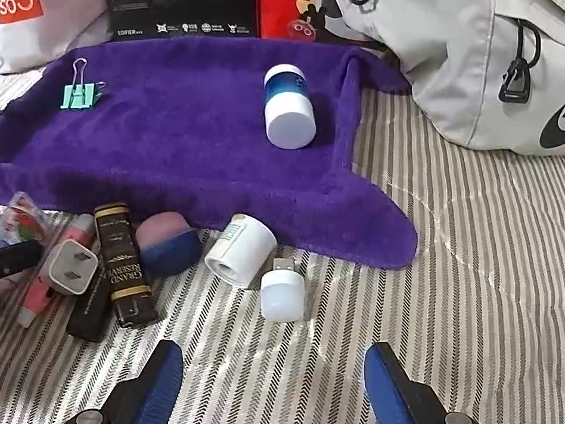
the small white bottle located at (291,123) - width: 0.03 m.
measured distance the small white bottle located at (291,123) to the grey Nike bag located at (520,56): 0.18 m.
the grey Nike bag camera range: 0.19 m.
